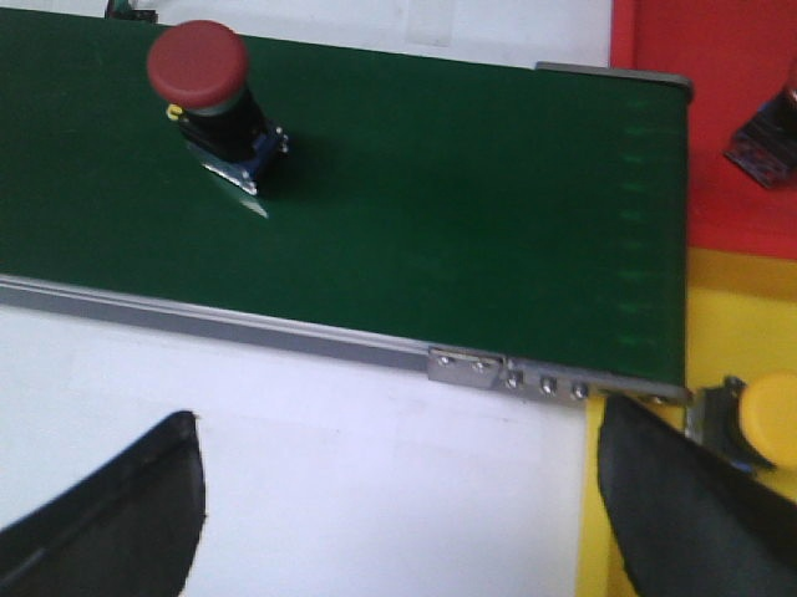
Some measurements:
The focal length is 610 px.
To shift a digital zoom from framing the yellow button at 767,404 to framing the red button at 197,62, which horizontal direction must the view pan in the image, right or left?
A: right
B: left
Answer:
B
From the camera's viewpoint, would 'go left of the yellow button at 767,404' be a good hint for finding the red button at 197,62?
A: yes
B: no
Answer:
A
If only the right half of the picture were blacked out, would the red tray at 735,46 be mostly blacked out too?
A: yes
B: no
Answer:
A
